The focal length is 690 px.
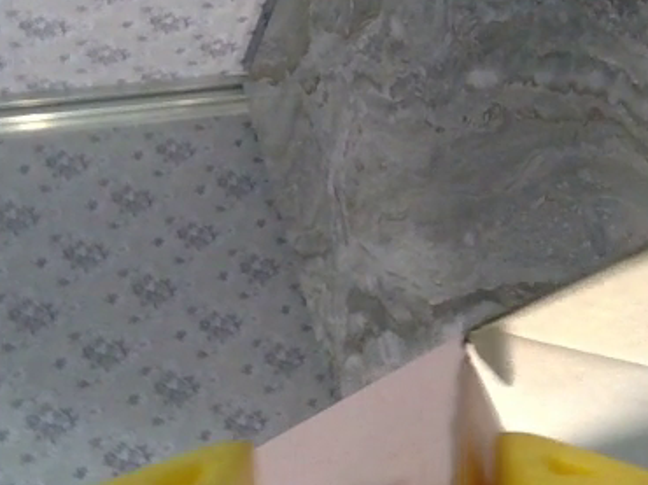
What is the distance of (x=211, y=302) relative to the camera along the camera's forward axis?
32.55 inches

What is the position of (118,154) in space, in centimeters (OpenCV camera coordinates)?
(-25.3, -10.9, 85.6)

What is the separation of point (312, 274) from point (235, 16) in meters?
0.31

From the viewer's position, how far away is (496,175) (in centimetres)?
43.6

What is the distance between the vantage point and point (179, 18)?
755mm

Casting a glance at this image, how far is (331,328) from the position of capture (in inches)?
29.51

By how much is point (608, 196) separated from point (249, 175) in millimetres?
603

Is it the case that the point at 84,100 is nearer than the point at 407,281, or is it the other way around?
the point at 407,281

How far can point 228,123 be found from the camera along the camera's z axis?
0.92m

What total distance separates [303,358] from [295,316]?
52mm

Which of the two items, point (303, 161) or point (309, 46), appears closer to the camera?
point (309, 46)

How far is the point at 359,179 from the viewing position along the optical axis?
62.2 cm

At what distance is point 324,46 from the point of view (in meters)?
0.64

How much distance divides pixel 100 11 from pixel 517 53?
1.590 ft

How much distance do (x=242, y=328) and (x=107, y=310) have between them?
15.3 cm

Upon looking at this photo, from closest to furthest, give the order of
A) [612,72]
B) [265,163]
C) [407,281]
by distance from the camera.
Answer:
1. [612,72]
2. [407,281]
3. [265,163]

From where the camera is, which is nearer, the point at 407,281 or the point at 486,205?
the point at 486,205

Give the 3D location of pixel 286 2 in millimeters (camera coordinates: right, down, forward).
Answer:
(-39, -249, 701)

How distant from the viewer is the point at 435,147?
497 millimetres

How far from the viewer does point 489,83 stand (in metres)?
0.42

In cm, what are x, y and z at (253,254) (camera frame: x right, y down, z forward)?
(-8.7, 1.4, 86.3)

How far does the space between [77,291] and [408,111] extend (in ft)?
1.51

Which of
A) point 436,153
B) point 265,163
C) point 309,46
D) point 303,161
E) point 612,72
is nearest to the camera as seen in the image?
point 612,72
